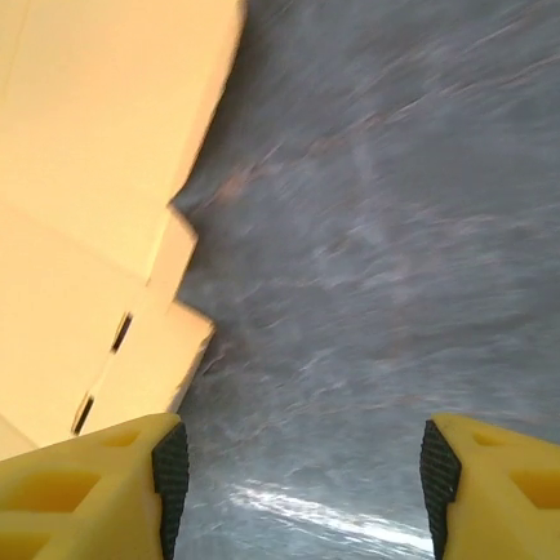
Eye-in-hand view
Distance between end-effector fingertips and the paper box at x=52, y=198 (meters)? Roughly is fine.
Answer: 0.24 meters
